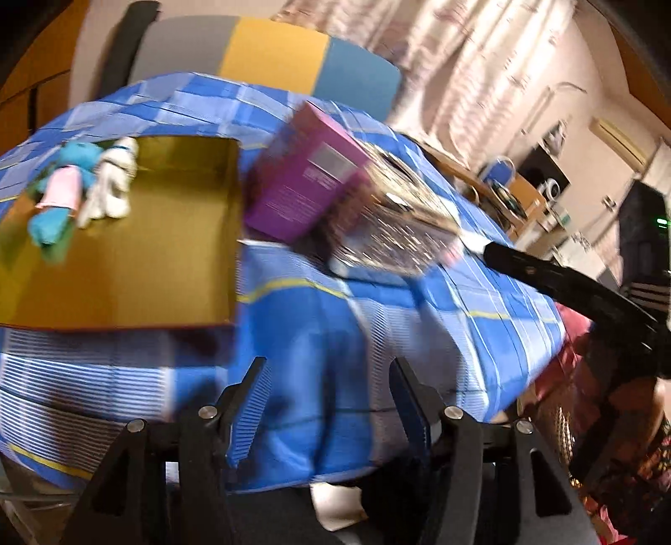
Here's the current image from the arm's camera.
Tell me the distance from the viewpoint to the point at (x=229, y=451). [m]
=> 0.062 m
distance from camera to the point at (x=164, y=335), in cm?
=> 11.0 cm
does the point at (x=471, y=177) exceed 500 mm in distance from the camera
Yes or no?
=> Yes
